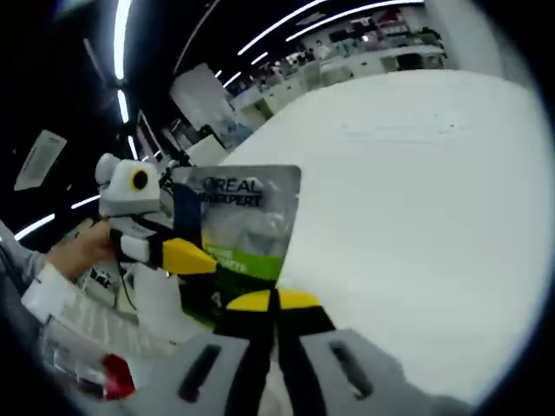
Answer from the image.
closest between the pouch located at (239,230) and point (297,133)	the pouch located at (239,230)
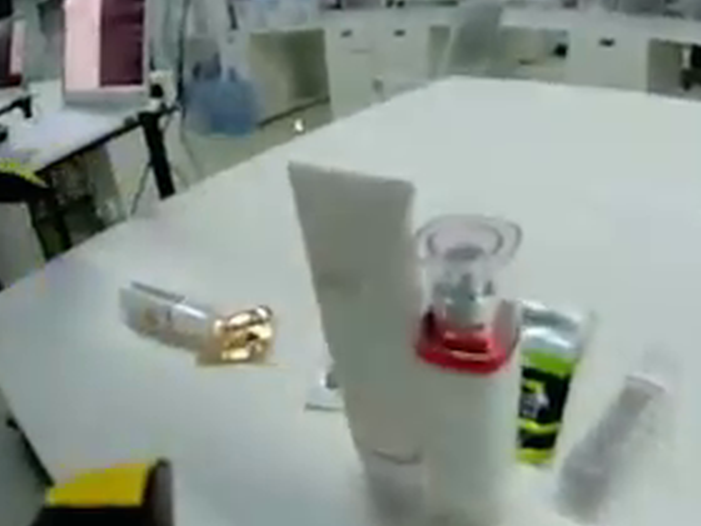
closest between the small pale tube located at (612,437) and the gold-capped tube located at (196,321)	the small pale tube
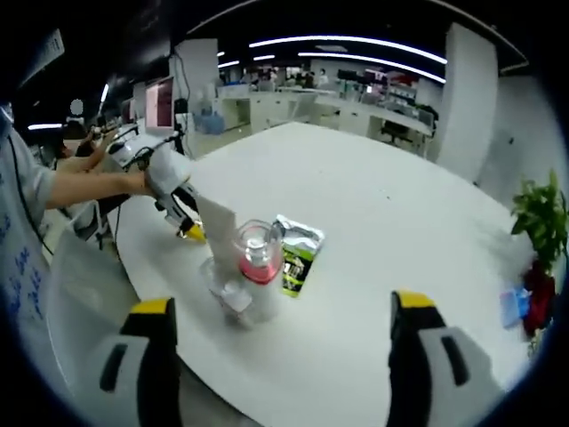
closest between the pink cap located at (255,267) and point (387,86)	the pink cap located at (255,267)
